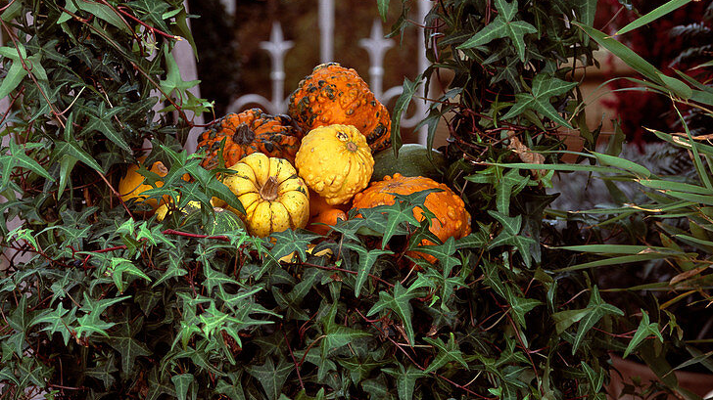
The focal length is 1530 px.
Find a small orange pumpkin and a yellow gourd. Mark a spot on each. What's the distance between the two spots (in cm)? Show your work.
Small orange pumpkin: pixel (433, 204), depth ≈ 145.7 cm
Yellow gourd: pixel (269, 194), depth ≈ 147.8 cm
Offset across the image ≈ 15.6 cm
Depth offset = 147.8 - 145.7 = 2.1 cm
Distance = √(offset across the image² + depth offset²) = √(15.6² + 2.1²) = 15.7 cm
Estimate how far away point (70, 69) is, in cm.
146.0
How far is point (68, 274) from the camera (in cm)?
138.9
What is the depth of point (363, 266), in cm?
136.5
